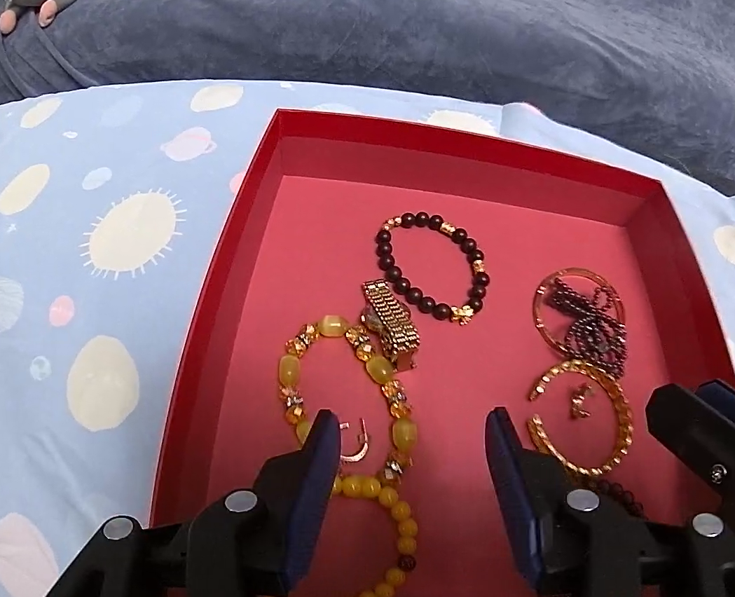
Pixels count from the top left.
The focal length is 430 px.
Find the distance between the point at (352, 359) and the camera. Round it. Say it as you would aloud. Twenty centimetres
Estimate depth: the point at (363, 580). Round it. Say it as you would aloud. Fourteen centimetres
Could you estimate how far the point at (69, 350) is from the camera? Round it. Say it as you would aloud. Nineteen centimetres
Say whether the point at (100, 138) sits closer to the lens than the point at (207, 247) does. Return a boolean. False
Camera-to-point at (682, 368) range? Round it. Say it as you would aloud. Nineteen centimetres
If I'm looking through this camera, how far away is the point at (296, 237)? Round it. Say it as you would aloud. Twenty-three centimetres
